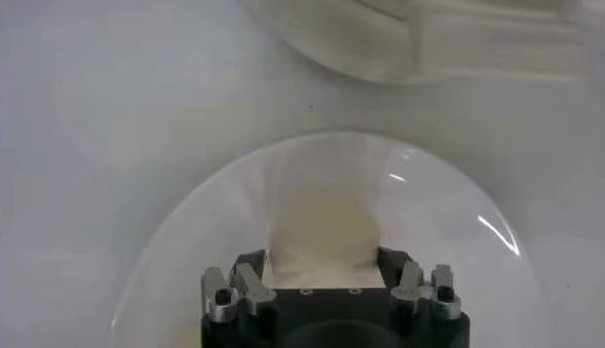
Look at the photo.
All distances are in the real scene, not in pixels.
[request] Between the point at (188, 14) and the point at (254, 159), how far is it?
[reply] 124 mm
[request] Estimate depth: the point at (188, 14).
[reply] 254 mm
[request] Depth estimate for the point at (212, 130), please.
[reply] 252 mm
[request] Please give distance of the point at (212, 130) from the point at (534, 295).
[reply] 277 mm
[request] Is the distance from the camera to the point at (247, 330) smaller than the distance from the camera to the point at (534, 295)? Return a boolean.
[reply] true
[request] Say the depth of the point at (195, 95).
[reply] 251 mm
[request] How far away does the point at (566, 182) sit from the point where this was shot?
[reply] 291 mm
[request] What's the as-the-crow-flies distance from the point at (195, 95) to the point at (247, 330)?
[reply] 176 mm
